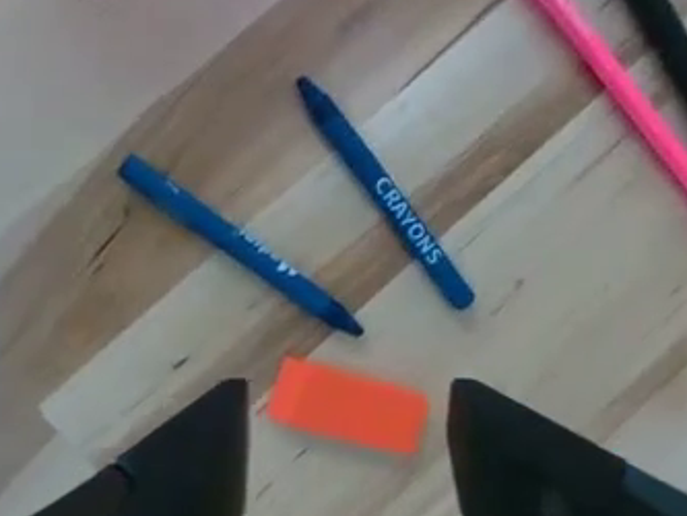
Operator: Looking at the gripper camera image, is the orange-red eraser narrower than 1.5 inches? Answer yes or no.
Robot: yes
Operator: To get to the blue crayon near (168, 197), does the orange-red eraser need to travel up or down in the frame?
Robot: up
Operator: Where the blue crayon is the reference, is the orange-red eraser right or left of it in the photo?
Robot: right
